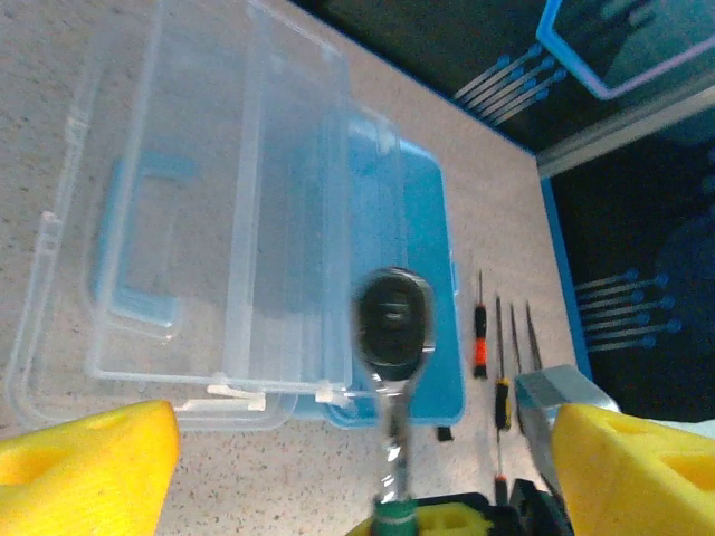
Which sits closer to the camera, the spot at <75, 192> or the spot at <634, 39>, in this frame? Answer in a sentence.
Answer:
Of the spot at <75, 192> and the spot at <634, 39>, the lower depth value goes to the spot at <75, 192>.
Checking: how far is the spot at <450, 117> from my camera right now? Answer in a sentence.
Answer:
The z-distance from the camera to the spot at <450, 117> is 649 mm.
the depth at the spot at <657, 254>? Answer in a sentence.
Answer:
The depth of the spot at <657, 254> is 689 mm.
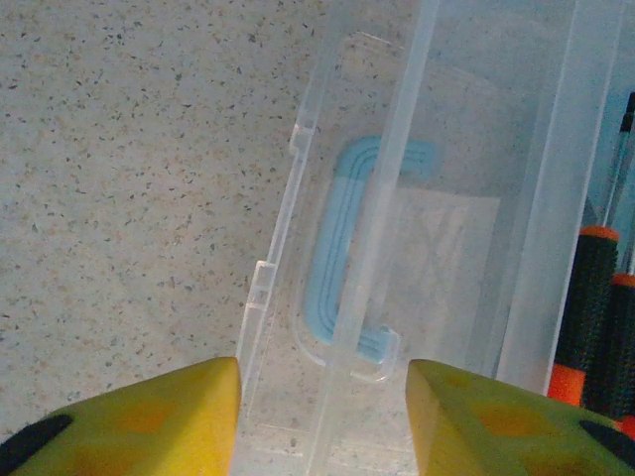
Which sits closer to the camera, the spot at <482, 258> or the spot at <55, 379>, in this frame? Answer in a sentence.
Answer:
Of the spot at <482, 258> and the spot at <55, 379>, the lower depth value goes to the spot at <55, 379>.
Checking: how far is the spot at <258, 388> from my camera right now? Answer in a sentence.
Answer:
The z-distance from the camera to the spot at <258, 388> is 216 mm.
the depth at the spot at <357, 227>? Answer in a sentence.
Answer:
The depth of the spot at <357, 227> is 229 mm.
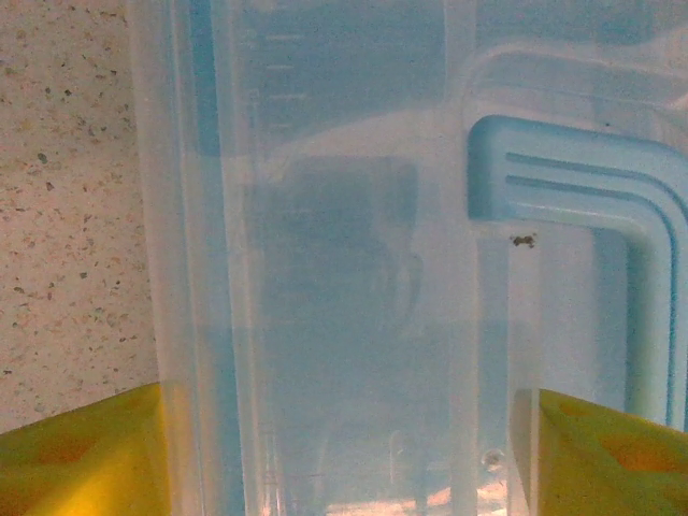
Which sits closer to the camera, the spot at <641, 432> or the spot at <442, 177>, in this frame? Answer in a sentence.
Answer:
Of the spot at <641, 432> and the spot at <442, 177>, the lower depth value goes to the spot at <641, 432>.
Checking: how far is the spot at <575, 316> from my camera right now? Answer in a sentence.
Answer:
The z-distance from the camera to the spot at <575, 316> is 226 mm.
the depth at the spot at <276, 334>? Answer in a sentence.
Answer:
The depth of the spot at <276, 334> is 205 mm.
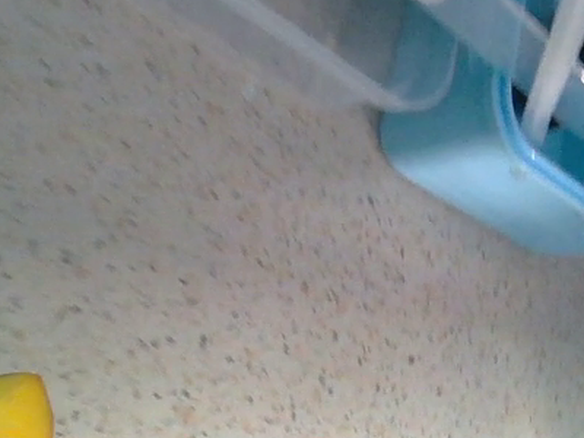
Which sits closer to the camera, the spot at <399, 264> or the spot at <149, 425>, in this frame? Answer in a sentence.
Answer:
Of the spot at <399, 264> and the spot at <149, 425>, the lower depth value goes to the spot at <149, 425>.
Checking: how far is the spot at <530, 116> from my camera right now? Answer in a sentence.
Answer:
The z-distance from the camera to the spot at <530, 116> is 194 mm.
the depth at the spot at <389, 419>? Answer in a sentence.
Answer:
The depth of the spot at <389, 419> is 246 mm.
